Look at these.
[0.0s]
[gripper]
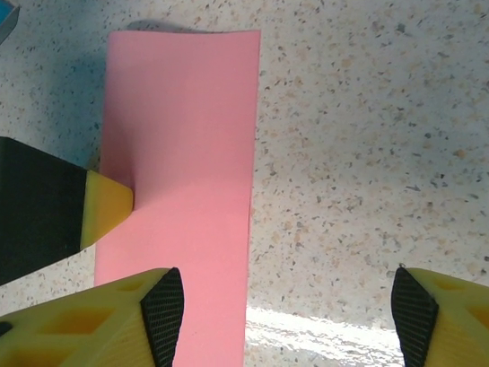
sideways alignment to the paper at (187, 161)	0.055m to the left.
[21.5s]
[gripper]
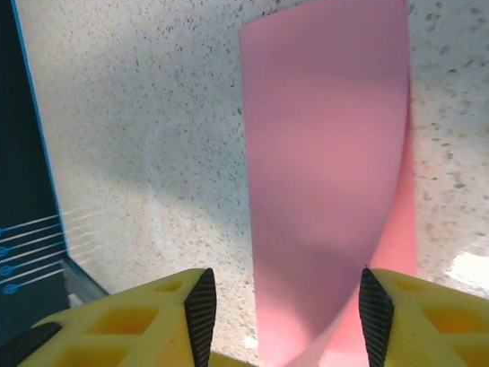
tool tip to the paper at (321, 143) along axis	0.091m.
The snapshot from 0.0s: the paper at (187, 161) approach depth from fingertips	0.105m.
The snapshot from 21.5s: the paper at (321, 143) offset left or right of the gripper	0.018m to the right.
